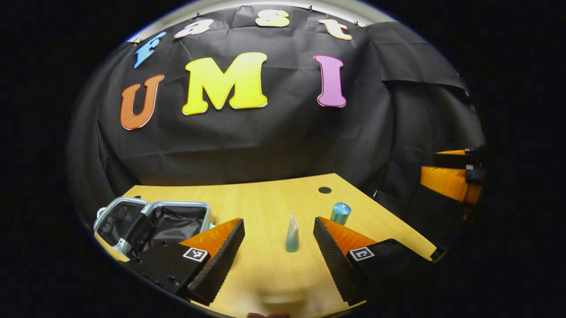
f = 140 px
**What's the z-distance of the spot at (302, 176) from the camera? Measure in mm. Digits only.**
661

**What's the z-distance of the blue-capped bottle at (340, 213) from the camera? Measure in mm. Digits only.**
213

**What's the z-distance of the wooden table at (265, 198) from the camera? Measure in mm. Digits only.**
482

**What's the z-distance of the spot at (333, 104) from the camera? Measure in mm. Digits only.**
552

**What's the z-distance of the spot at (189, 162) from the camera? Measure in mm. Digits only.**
509

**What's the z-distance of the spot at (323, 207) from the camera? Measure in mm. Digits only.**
421

